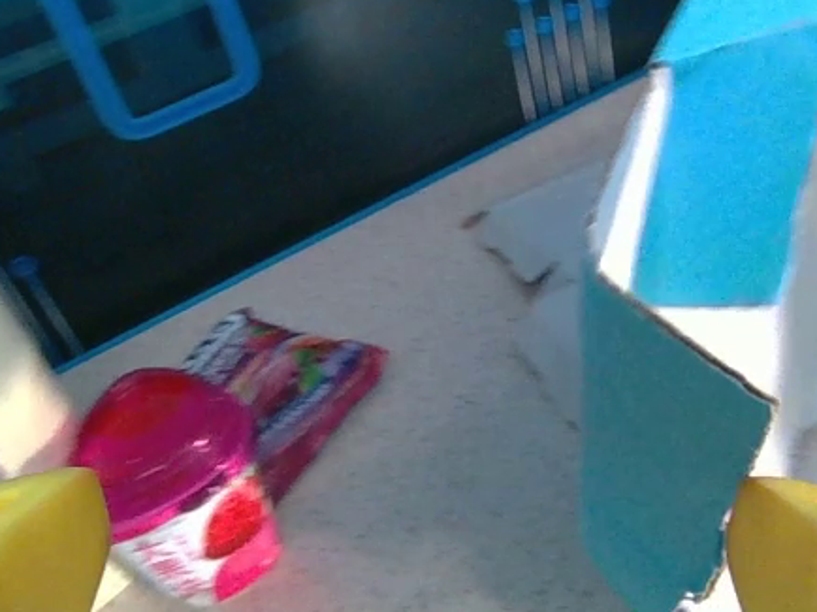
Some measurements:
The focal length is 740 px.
Query: Left or right of the claw is the yogurt cup?
Result: left
Query: Looking at this photo, what's the depth of the yogurt cup in centimetres?
Result: 34.5
